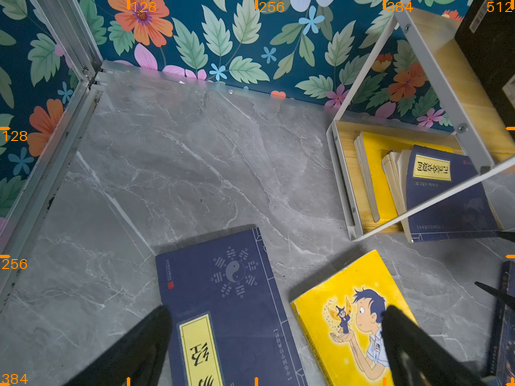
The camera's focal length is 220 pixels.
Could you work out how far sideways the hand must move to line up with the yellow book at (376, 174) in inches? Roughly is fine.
6 right
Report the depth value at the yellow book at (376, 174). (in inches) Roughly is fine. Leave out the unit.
13
